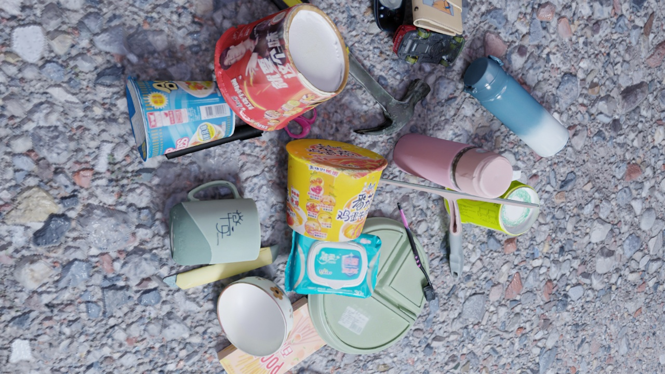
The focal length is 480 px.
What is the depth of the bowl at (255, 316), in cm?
67.9
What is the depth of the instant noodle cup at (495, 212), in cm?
77.5
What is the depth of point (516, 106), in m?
0.751
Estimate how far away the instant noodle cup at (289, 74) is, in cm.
57.0
